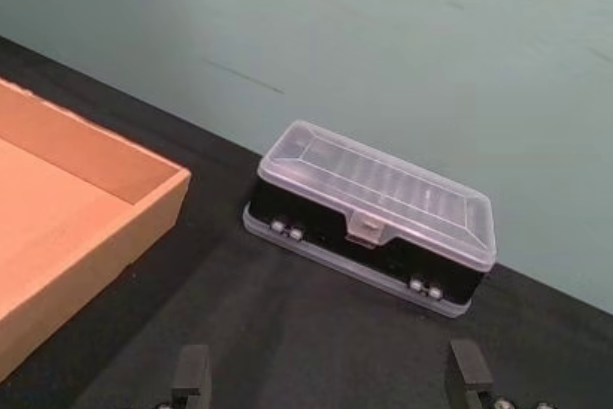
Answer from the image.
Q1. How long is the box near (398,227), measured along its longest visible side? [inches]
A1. 6.0 in

